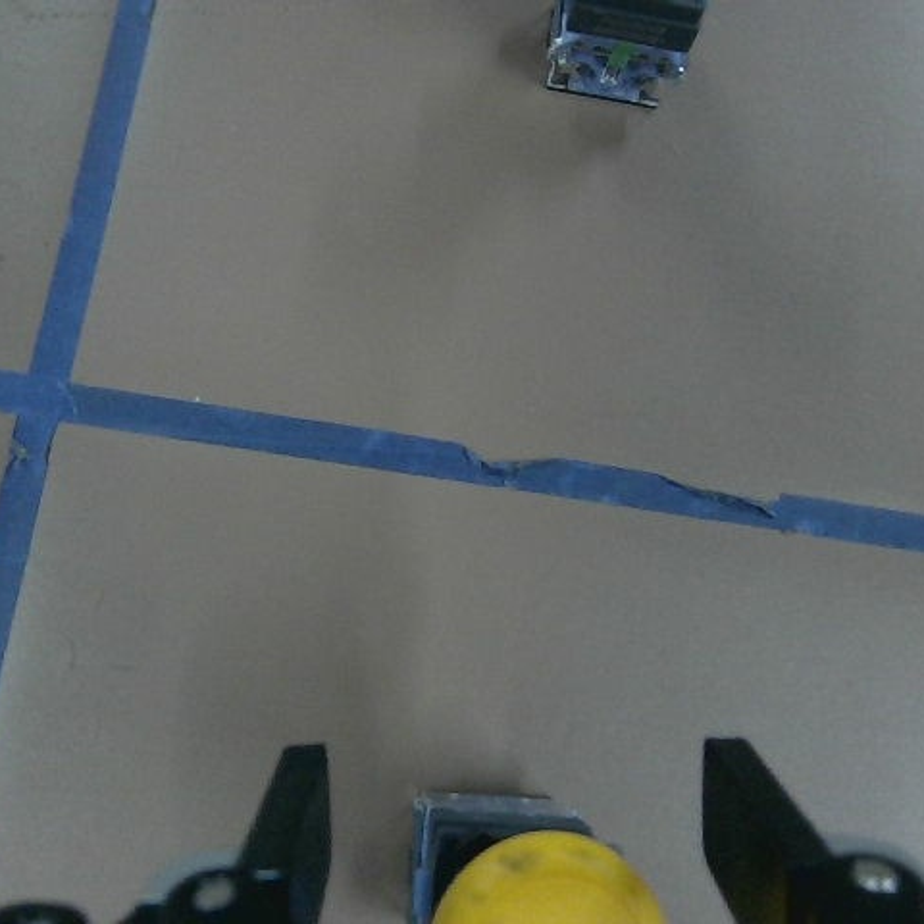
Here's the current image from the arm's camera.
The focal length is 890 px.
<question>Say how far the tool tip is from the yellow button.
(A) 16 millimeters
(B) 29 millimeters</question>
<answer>B</answer>
